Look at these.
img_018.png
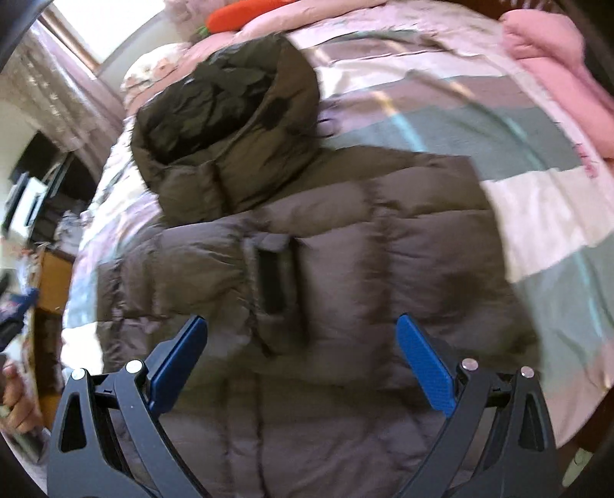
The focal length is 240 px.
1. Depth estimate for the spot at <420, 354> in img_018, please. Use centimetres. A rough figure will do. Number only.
8
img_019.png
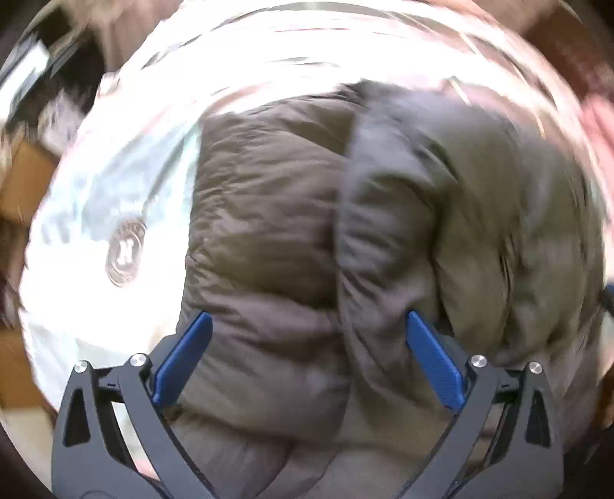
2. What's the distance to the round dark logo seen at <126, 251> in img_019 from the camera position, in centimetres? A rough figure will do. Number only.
22
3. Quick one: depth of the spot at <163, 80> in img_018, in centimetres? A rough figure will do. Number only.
85
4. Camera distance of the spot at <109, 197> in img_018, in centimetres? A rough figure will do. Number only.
51
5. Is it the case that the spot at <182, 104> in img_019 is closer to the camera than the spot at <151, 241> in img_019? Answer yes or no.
No
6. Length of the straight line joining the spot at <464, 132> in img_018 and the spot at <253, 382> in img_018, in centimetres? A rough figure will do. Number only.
39
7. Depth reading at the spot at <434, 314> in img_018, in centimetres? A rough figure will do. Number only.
15
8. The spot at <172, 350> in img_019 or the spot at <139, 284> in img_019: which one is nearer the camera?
spot at <172, 350> in img_019
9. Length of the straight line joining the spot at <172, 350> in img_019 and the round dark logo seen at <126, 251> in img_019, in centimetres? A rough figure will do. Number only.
23
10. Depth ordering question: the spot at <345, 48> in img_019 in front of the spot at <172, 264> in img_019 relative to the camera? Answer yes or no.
No
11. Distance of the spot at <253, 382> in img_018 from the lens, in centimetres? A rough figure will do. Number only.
20
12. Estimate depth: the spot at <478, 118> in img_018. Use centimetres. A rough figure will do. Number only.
23
